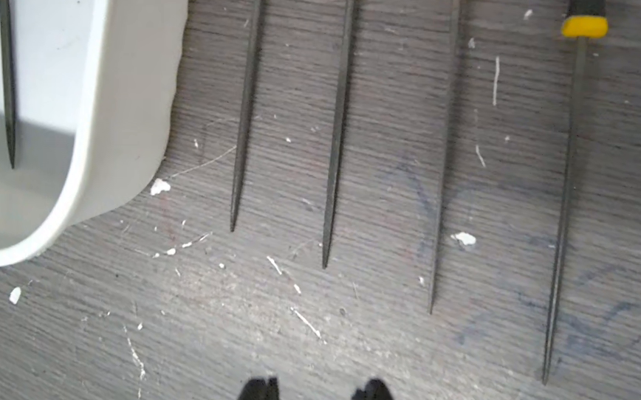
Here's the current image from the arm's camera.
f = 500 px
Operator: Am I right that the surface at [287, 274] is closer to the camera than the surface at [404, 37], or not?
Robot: No.
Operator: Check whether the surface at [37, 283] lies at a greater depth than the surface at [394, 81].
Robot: Yes.
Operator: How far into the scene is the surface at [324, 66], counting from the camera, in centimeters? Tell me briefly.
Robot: 19.9 cm from the camera.
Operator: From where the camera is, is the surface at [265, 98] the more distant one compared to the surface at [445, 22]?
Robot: Yes.
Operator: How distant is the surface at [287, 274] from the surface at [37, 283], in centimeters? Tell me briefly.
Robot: Best guess: 14.3 cm.
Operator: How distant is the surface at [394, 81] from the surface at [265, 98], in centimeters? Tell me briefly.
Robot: Estimated: 5.6 cm.
